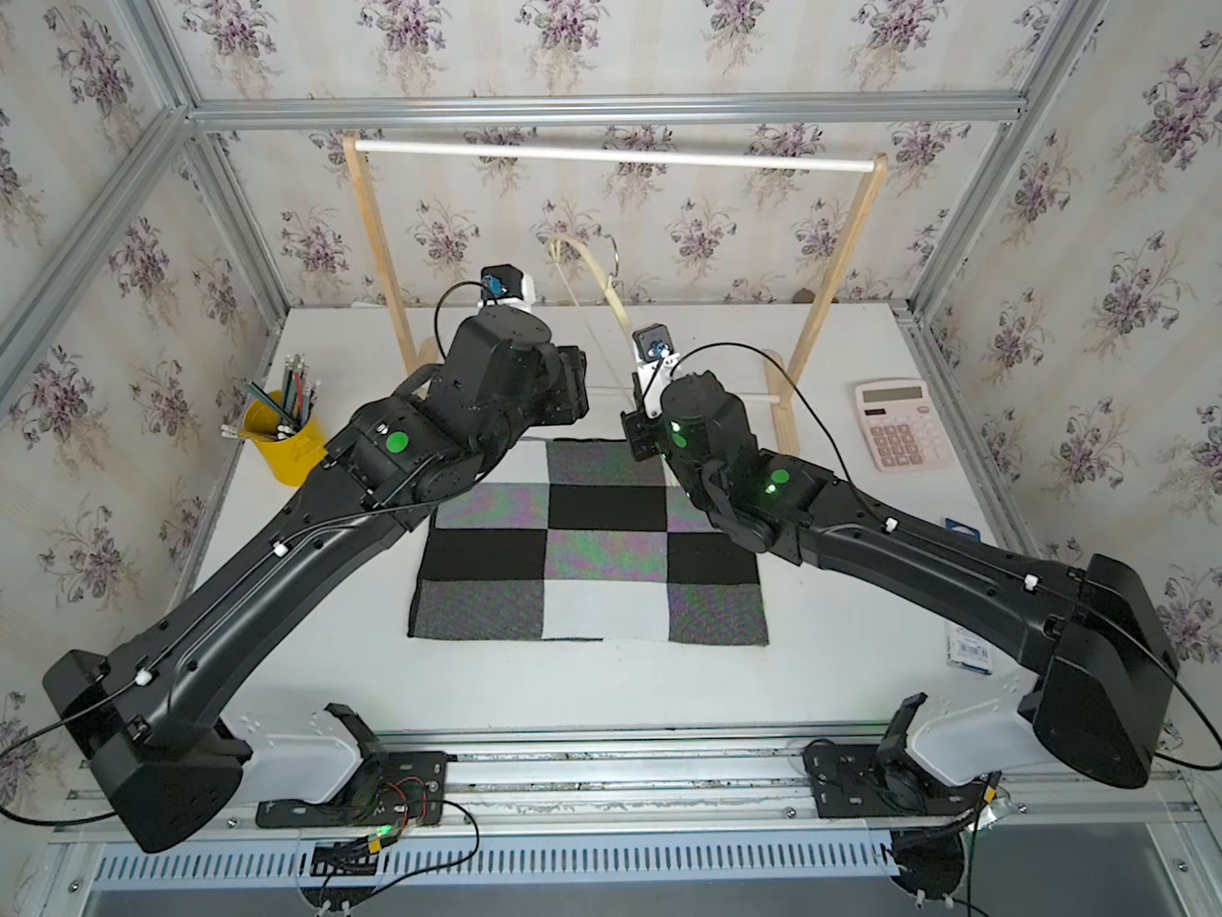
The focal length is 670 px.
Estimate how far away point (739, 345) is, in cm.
66.1
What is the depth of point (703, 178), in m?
1.09
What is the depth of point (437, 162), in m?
1.07
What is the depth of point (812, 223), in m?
1.15
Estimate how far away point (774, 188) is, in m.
1.11
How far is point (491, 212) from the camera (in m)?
1.14
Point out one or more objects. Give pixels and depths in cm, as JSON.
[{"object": "coloured pencils bunch", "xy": [290, 416], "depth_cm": 95.7}]
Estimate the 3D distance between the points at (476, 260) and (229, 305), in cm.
41.6
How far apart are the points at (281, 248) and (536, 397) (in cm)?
80.8
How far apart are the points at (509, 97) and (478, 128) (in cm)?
7.4
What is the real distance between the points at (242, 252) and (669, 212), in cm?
72.2
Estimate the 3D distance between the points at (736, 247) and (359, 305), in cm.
69.6
